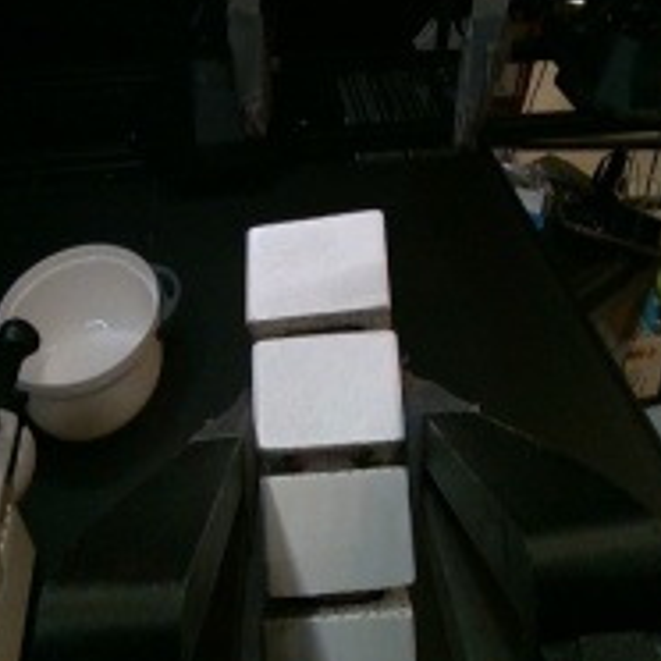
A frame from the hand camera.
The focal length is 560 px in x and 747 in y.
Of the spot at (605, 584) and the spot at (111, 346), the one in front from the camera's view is the spot at (605, 584).
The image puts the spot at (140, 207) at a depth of 57 cm.
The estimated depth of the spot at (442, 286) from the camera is 51 cm.
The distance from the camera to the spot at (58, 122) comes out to 65 cm.
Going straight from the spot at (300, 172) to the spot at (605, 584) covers 57 cm.
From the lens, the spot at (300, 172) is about 62 cm away.
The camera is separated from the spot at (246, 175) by 61 cm.
